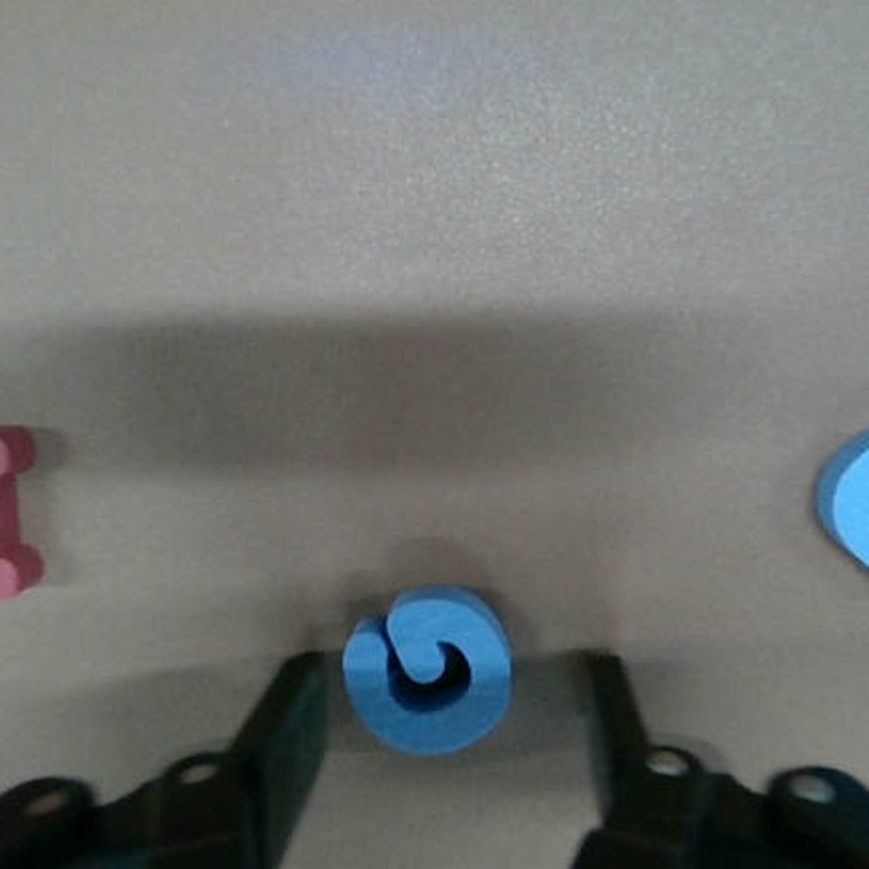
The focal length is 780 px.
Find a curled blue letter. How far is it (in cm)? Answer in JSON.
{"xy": [427, 667], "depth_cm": 14.8}
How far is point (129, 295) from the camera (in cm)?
14.1
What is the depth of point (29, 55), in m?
0.133
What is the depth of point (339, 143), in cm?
13.8
